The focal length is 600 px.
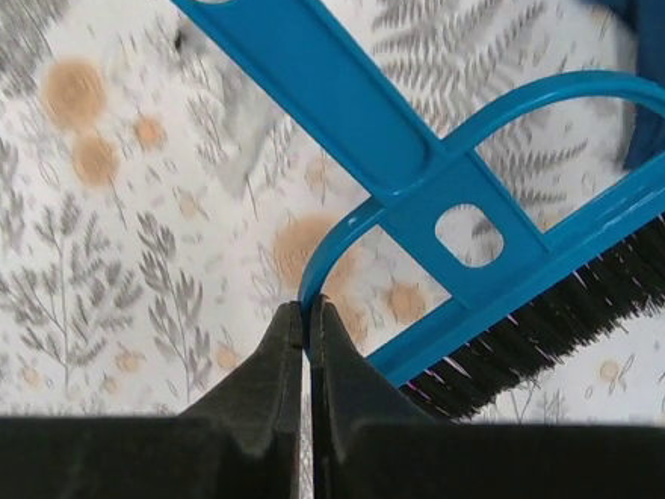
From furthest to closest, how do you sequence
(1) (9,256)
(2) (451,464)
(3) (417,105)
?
(1) (9,256)
(3) (417,105)
(2) (451,464)

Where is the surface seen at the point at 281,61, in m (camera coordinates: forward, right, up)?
(0.110, -0.009, 0.035)

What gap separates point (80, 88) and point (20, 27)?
55 millimetres

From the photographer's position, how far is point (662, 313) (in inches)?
11.66

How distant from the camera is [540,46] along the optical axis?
11.67 inches

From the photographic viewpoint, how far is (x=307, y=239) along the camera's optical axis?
32.4 centimetres

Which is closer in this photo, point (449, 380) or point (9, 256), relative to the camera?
point (449, 380)

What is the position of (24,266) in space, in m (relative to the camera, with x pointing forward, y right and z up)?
(0.356, -0.188, -0.011)

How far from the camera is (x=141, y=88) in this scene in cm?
33.5

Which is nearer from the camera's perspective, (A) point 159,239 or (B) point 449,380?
(B) point 449,380

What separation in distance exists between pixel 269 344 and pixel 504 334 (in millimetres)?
71

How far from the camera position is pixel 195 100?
1.081ft

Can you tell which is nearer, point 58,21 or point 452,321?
point 452,321

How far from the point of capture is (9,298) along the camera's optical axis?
359mm

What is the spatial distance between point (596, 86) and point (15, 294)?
0.349 meters

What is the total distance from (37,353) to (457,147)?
0.324 meters

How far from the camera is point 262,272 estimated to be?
0.330 metres

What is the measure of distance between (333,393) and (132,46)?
304 mm

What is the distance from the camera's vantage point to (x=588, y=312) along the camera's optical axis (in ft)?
0.505

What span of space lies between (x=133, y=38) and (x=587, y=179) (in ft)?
0.845

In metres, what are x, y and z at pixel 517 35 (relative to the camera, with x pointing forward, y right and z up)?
(0.298, 0.093, 0.107)

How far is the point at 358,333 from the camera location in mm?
323

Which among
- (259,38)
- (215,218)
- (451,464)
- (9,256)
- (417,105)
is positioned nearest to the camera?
(451,464)
